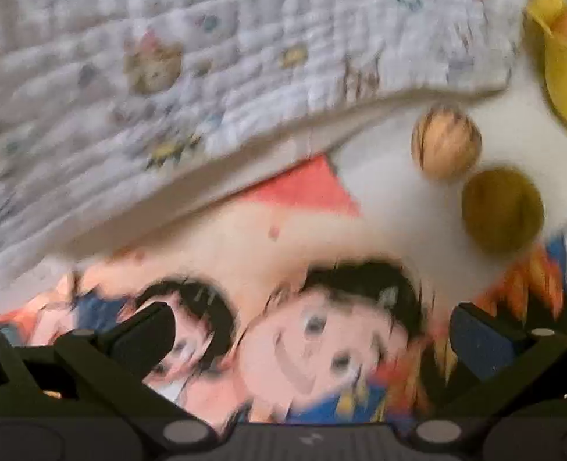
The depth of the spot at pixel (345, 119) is 29.1 centimeters.
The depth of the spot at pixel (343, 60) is 24.1 centimeters.
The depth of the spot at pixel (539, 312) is 21.7 centimeters.
